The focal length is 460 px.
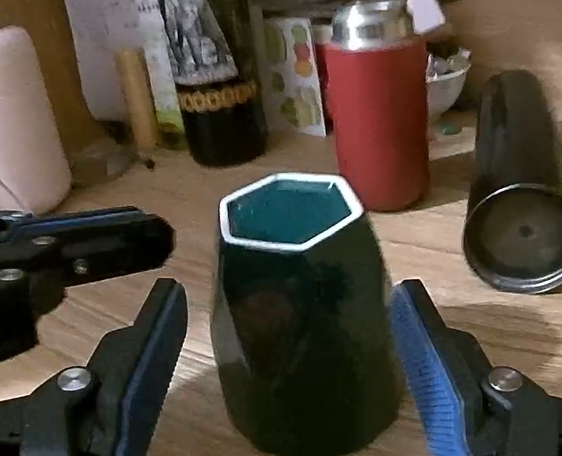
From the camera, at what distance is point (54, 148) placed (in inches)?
13.52

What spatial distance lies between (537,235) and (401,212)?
107 mm

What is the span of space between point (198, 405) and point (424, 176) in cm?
19.7

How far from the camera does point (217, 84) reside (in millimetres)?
340

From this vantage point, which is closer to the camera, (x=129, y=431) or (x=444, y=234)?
(x=129, y=431)

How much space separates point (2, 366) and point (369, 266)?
0.205 metres

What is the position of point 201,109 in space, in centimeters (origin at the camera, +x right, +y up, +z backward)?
(-6.4, 9.3, -35.3)

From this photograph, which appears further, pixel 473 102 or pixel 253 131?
pixel 473 102

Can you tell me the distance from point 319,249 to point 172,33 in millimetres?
270

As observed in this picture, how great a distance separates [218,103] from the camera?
0.349m

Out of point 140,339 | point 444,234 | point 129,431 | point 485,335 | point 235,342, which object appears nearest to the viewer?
point 129,431

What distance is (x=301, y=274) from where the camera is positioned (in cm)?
12.4

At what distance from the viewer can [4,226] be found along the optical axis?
14.3cm

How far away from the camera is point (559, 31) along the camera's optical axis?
34.9 cm

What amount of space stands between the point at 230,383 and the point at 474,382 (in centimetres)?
10.0

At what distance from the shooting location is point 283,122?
427 mm

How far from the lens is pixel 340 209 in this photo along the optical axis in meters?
0.145

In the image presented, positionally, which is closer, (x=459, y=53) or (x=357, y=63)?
(x=357, y=63)

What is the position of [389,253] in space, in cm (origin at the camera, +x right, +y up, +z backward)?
(6.2, -1.5, -25.7)

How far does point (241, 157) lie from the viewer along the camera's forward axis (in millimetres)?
381

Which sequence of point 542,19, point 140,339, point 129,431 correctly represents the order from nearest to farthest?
point 129,431 < point 140,339 < point 542,19

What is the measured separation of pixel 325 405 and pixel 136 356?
0.251ft

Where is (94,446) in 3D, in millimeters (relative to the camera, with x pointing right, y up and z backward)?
(-31, -38, -67)
